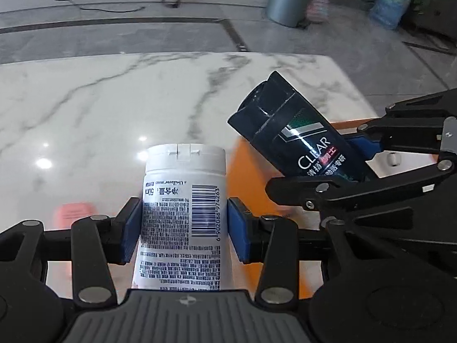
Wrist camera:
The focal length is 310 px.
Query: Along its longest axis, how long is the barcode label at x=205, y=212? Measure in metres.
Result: 0.024 metres end to end.
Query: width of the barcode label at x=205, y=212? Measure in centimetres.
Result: Around 1.3 centimetres, I'd say.
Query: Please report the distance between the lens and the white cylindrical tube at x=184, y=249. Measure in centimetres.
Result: Approximately 13.3 centimetres.
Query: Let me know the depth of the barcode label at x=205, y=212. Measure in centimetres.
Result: It's roughly 13.9 centimetres from the lens.
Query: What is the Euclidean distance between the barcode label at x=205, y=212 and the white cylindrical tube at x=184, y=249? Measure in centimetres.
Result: It's about 2.0 centimetres.
